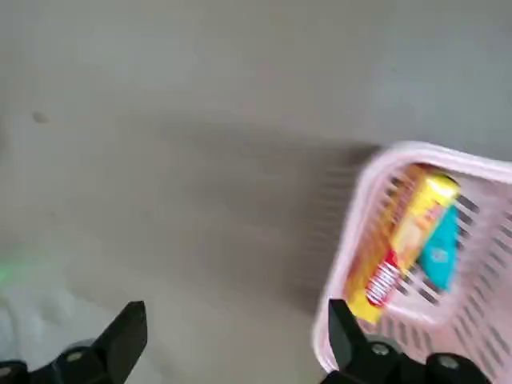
- Suppose the image is cut in two down the middle and only the left piece is saved. Is the small teal packet at (x=438, y=258) in the saved piece?
1. no
2. yes
- 1
- For the small teal packet at (x=438, y=258) to come late in a sideways sweep across the picture, which side should the sweep start on, left or right?
1. left
2. right
- 1
